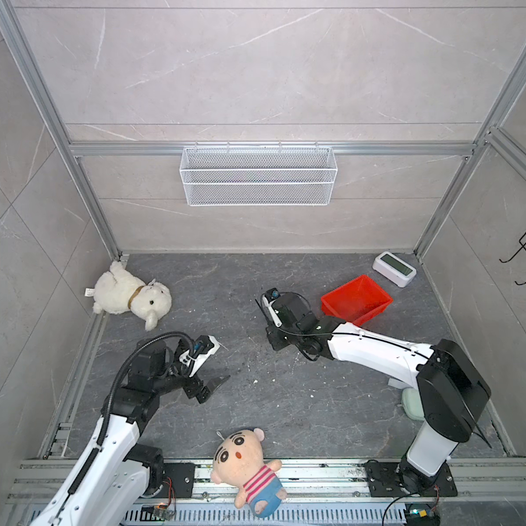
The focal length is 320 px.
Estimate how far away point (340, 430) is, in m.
0.827
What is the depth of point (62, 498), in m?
0.438
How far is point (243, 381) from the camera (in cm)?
91.1
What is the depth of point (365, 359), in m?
0.573
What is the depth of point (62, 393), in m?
0.938
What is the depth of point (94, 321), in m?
1.098
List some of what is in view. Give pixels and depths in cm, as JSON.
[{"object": "aluminium rail frame front", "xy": [317, 492], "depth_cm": 74.3}, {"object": "cartoon boy plush doll", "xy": [239, 460], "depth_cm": 70.1}, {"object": "white plush lamb toy", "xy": [115, 291], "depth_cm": 100.1}]
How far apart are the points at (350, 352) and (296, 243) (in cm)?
71.1
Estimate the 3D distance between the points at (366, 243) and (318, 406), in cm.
67.8
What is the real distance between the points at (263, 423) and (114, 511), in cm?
39.9
